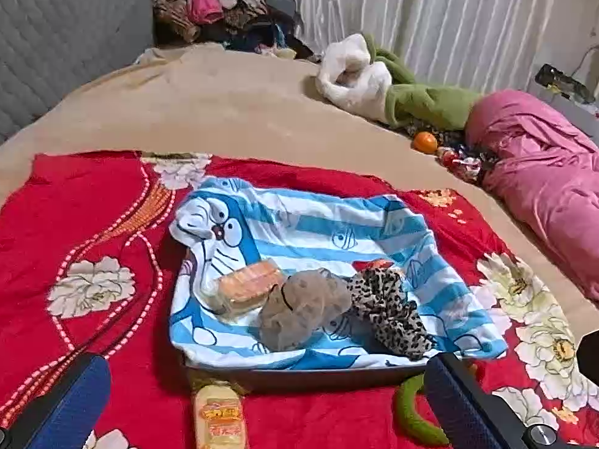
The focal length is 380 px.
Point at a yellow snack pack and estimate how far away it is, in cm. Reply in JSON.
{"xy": [220, 429], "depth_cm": 26.0}
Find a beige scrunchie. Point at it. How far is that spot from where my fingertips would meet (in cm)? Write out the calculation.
Where the fingertips would meet: pixel (270, 344), depth ≈ 13.1 cm
Beige scrunchie: pixel (305, 307), depth ≈ 33.7 cm
Ahead = object depth - fingertip depth = 33.7 - 13.1 = 20.6 cm
Right of the fingertips ≈ 3.1 cm
Down from the fingertips ≈ 2.1 cm
Distance = sqrt(ahead^2 + right^2 + down^2) = sqrt(20.6^2 + 3.1^2 + 2.1^2) = 20.9 cm
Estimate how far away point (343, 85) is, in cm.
108.2
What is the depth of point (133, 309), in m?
0.355
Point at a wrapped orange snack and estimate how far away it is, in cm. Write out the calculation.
Position in the image: (250, 286)
Edge pixels: (236, 271), (254, 307)
Span in pixels = sqrt((254 - 236)^2 + (307 - 271)^2) = 40 px
Physical span ≈ 4.1 cm
Depth = focal length * physical span / span in pixels = 380 * 4.1 / 40 = 38.9 cm
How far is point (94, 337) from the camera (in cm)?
31.3
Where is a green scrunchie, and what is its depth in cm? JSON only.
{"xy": [409, 411], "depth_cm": 29.8}
